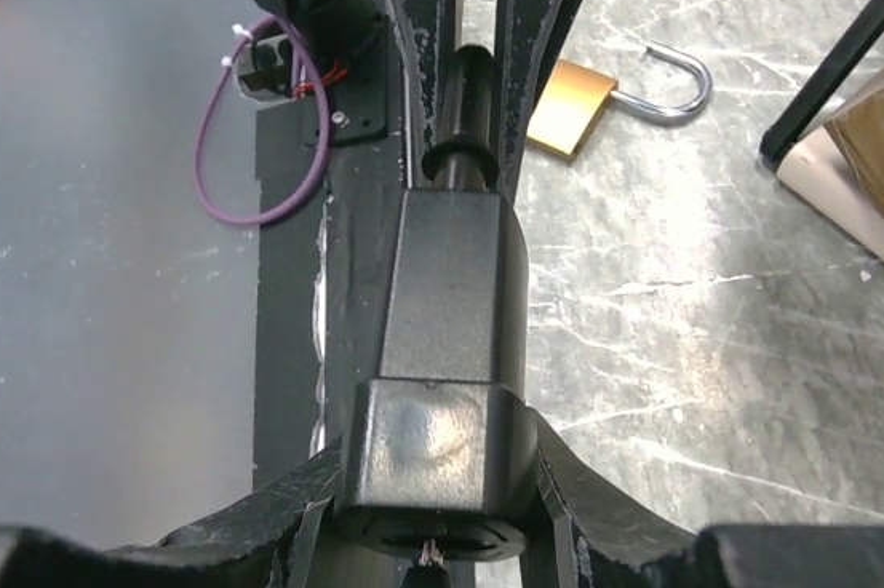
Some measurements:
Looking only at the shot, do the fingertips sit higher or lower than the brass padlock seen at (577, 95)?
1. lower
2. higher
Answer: 1
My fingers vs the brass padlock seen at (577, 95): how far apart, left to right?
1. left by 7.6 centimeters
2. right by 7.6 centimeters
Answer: 2
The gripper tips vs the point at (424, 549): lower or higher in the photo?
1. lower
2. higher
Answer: 2
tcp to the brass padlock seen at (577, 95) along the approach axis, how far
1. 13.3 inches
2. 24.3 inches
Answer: 1
